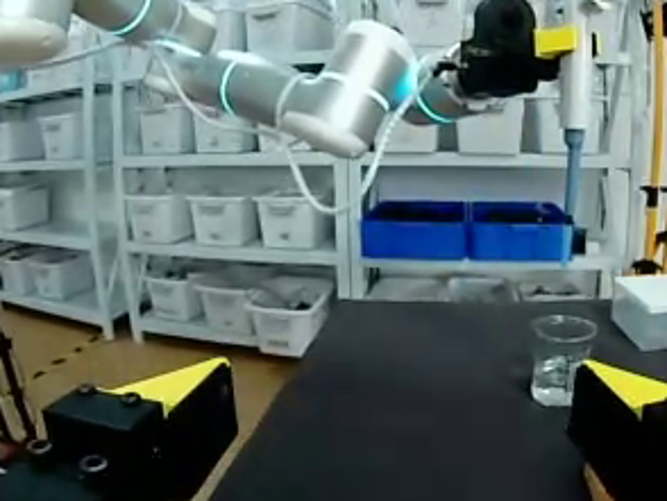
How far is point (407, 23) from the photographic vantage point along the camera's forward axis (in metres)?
1.715

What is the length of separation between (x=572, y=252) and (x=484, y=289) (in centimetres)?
51.2

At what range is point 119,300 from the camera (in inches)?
101.59

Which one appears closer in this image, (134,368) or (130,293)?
(134,368)

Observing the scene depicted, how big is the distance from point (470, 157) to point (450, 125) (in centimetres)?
16.5

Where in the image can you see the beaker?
(561,357)

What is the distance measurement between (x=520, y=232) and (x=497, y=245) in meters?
0.102

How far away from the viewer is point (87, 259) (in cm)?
279.1

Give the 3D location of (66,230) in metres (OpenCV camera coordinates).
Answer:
(-1.633, -0.079, 2.595)

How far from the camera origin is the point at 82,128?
227.8 centimetres

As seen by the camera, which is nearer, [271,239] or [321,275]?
[271,239]

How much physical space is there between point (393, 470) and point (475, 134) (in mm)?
1533

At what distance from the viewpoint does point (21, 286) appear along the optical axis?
8.731ft

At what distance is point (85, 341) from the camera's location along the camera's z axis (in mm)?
2366

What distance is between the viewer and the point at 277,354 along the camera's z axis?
2064 millimetres

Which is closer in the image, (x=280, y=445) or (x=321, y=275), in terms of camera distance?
(x=280, y=445)

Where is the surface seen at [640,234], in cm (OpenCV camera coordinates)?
(125.3, -3.9, 167.7)

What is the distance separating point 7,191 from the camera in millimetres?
2482
